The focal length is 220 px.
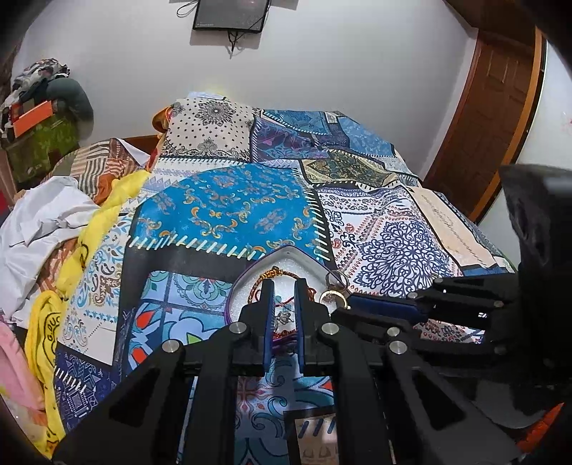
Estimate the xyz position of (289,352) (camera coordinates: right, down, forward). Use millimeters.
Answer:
(2, 95, 152)

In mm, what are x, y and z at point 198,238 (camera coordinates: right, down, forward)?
(-88, 8, 206)

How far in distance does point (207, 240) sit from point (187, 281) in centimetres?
4.8

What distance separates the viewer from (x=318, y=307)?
9.8 cm

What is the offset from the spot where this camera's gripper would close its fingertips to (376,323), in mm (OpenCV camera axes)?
(52, 19, -19)

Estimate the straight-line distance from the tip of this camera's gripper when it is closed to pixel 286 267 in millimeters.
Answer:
66

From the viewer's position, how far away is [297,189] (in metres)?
0.33

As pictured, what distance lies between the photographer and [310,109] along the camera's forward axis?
137.1 centimetres

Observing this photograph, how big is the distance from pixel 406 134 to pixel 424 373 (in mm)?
2139

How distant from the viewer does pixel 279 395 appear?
0.13 m

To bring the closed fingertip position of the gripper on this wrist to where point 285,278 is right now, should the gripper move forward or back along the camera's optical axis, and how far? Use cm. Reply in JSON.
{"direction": "forward", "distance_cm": 5.7}

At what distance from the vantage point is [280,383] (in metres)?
0.13

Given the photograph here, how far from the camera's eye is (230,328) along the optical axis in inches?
3.18

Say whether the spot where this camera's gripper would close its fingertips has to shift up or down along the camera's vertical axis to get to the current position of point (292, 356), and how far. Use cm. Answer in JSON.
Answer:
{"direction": "down", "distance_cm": 6.3}

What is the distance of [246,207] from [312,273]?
12.3 centimetres

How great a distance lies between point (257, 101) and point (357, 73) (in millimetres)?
744

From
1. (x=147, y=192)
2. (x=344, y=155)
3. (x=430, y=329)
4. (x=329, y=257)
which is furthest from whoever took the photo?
(x=344, y=155)

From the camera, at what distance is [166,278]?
0.557 ft

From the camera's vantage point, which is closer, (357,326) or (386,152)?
(357,326)

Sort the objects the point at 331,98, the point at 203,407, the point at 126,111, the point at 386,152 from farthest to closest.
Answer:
1. the point at 331,98
2. the point at 126,111
3. the point at 386,152
4. the point at 203,407

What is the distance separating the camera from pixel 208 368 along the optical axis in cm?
5.9

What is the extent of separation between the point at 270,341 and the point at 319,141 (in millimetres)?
674

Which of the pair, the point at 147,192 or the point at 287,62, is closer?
the point at 147,192

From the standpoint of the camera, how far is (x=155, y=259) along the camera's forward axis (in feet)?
0.59

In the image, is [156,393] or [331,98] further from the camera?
[331,98]

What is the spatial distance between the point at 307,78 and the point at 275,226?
137.4cm

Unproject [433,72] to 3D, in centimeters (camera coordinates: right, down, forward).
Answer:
(127.4, -138.0, 121.0)
